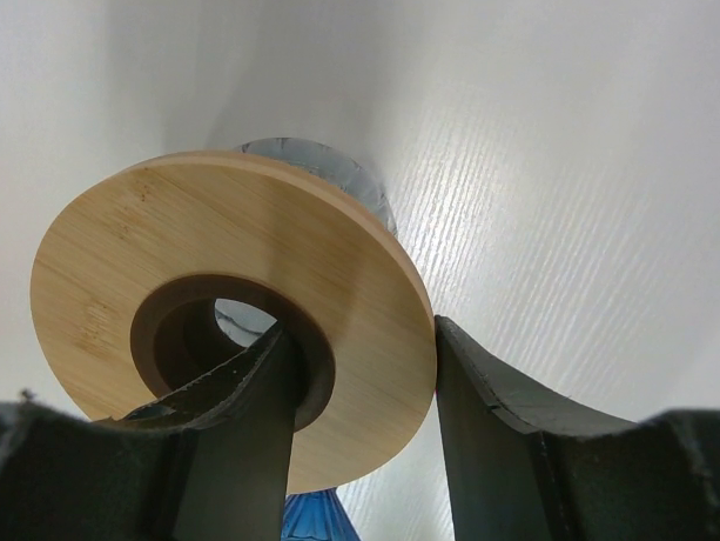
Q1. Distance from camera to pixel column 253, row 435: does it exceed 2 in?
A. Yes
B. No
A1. A

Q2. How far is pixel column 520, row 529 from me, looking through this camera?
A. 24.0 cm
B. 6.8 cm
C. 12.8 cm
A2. B

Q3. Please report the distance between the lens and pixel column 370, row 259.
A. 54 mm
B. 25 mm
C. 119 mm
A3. C

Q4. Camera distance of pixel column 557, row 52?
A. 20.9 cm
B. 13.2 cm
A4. A

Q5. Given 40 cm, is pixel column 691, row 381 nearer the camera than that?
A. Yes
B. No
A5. A

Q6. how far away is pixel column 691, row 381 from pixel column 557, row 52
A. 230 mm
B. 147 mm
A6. A

